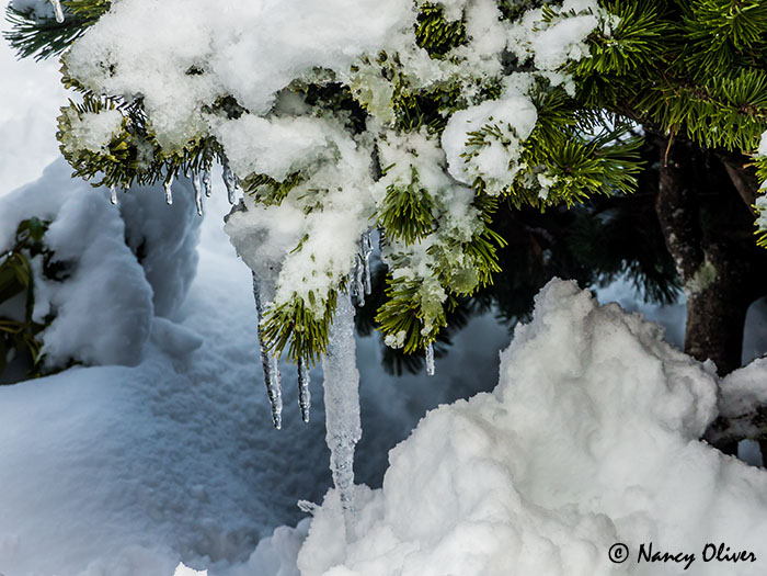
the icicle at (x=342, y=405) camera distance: 73.2 cm.
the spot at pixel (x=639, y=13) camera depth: 59.3 cm.
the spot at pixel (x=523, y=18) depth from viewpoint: 62.0 cm.
